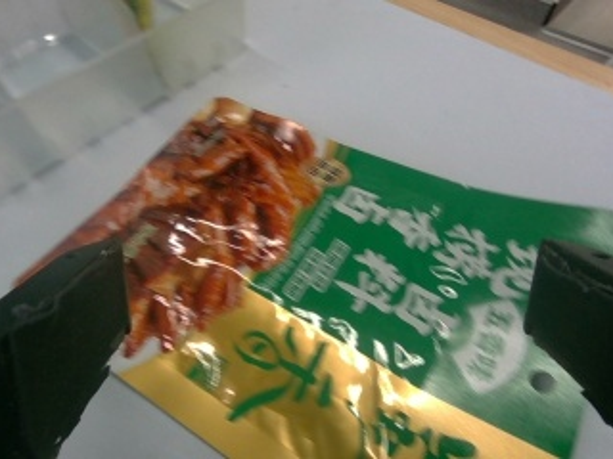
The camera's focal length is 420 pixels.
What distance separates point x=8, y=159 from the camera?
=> About 21.3 cm
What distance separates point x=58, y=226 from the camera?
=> About 21.7 cm
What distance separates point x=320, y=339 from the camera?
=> About 17.1 cm
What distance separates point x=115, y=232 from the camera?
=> About 20.6 cm
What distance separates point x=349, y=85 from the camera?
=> About 27.7 cm
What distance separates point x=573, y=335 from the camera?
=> About 7.7 cm
